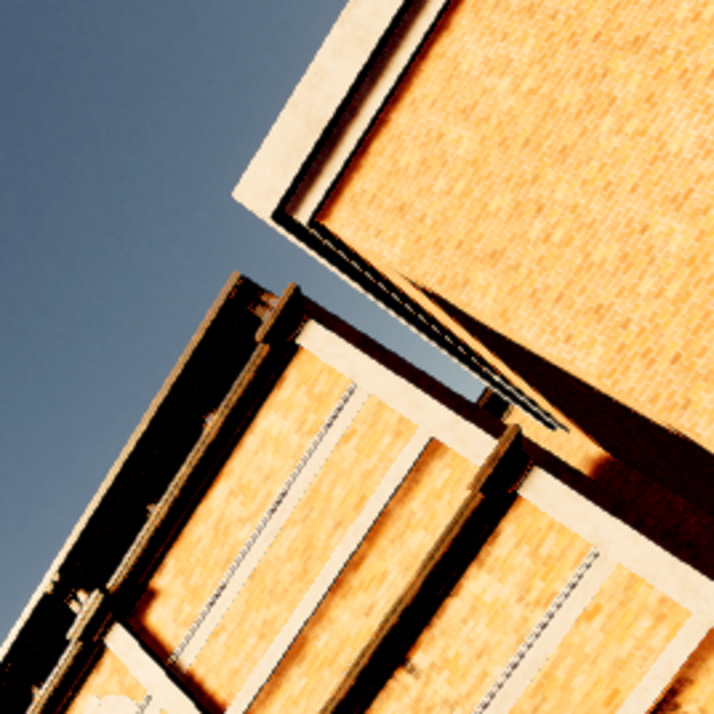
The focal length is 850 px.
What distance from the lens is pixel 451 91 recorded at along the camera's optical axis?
364 inches

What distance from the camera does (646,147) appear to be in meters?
8.28

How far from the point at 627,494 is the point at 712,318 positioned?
15336 millimetres

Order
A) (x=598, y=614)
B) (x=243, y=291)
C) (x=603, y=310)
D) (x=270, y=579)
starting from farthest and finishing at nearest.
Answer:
(x=243, y=291) > (x=270, y=579) > (x=603, y=310) > (x=598, y=614)

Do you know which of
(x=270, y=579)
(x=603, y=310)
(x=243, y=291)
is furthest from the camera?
(x=243, y=291)

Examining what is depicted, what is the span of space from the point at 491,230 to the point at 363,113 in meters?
2.04

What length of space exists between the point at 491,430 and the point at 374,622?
7.12 ft

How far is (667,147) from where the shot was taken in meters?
8.20

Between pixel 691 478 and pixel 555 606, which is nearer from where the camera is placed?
pixel 555 606

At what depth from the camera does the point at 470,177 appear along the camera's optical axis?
29.3ft

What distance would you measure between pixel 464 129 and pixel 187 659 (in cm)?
626

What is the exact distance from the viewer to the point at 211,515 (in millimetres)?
9141

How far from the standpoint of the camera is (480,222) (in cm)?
876

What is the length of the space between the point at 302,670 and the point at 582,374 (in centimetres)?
393

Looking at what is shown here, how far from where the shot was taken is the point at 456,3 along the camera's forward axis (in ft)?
31.1

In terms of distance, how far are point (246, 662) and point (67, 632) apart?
2.46 metres

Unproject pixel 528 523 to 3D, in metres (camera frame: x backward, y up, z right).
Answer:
(-7.80, -1.52, 1.49)

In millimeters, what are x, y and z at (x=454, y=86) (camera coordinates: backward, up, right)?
(-9254, 2766, 942)

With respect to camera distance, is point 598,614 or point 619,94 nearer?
point 598,614

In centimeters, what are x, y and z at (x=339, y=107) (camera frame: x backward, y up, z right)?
(-952, 267, -25)

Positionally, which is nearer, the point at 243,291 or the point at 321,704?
the point at 321,704

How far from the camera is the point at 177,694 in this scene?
8.61 metres

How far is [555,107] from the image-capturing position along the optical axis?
8.73m
